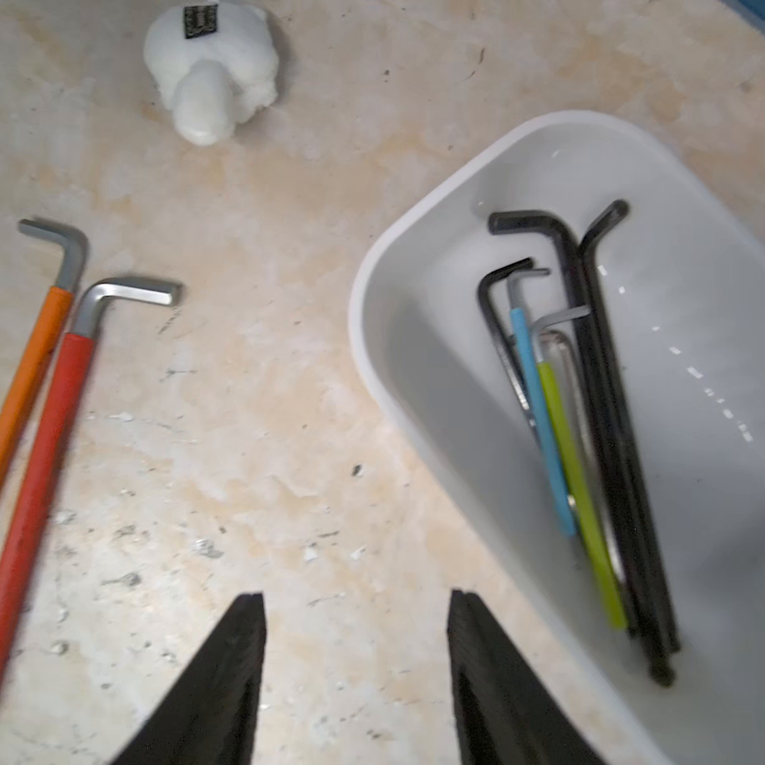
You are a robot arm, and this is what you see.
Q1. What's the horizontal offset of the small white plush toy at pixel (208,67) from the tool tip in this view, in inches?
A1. Left: 2.5 in.

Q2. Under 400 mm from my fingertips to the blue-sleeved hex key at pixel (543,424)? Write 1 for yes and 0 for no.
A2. 1

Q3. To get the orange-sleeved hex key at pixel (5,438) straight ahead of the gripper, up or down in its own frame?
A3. Down.

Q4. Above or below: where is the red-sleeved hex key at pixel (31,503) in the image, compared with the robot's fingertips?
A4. Above.

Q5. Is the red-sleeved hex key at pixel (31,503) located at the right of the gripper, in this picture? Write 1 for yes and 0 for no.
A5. 0

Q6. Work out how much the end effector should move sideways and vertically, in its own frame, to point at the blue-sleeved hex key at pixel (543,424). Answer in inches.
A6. Right: 4.0 in and down: 1.1 in.

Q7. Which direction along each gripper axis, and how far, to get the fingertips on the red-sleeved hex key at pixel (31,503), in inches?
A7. Left: 6.0 in, down: 2.4 in and forward: 4.0 in.

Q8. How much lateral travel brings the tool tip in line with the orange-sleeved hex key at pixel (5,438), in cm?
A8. Left: 17.1 cm.

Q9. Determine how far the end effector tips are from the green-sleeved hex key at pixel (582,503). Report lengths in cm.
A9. 16.4 cm.

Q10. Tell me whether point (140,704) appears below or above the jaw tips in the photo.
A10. Below.

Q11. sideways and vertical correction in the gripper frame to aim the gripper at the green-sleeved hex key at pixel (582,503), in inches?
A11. Right: 4.7 in and down: 2.2 in.

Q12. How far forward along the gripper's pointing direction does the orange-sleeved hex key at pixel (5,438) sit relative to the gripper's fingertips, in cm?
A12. 12.0 cm.

